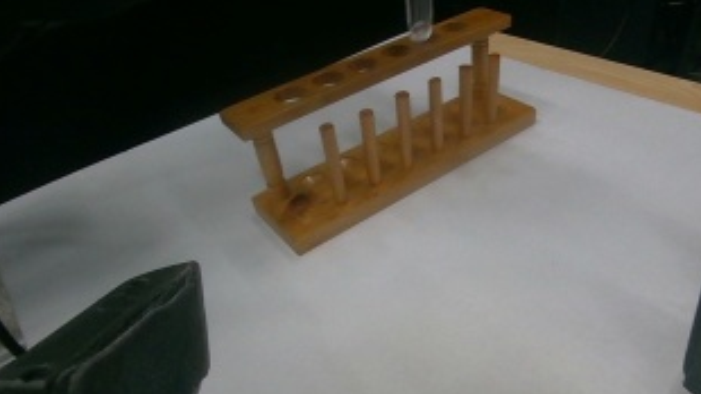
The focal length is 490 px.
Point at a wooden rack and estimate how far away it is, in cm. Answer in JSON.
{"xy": [313, 202], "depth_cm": 35.2}
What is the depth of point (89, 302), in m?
0.323
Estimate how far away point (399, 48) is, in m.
0.363
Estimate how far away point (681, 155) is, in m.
0.373
